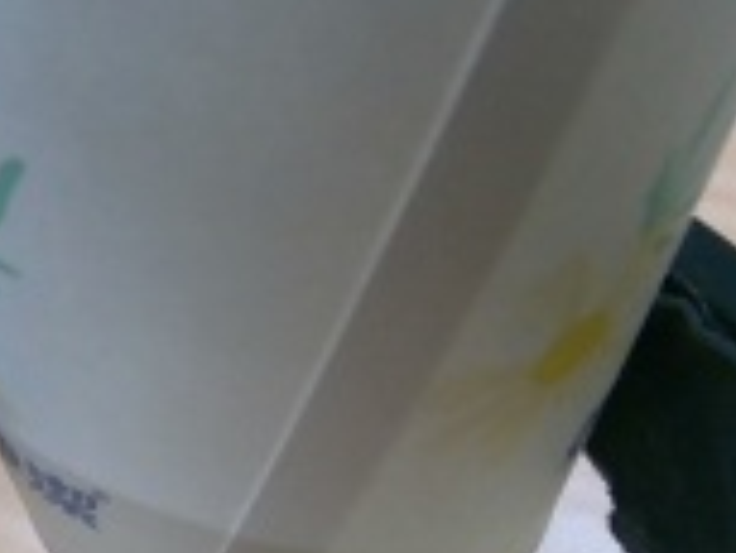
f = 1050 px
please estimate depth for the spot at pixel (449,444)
0.068 metres
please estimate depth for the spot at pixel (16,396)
0.066 metres
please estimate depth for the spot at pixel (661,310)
0.086 metres
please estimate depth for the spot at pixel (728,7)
0.050 metres
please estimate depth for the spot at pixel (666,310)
0.085 metres
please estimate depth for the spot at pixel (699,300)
0.083 metres
